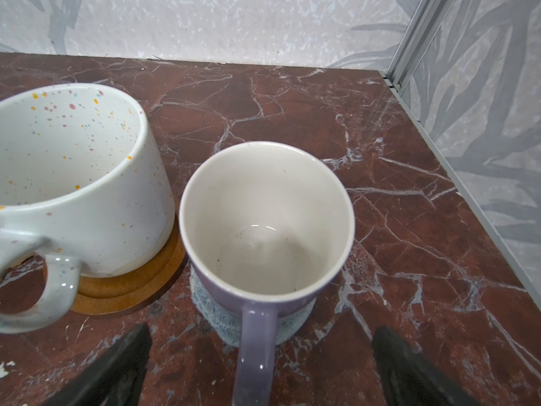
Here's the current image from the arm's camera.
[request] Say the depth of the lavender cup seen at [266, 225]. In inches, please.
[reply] 8.1 in
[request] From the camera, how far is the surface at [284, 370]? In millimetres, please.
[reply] 155 mm
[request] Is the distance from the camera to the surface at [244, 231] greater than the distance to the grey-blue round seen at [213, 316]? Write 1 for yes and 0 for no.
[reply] 1
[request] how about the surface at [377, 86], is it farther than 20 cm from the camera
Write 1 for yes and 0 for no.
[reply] 1
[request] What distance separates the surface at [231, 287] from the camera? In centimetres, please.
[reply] 9.1 cm
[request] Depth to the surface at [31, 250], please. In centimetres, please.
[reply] 9.5 cm
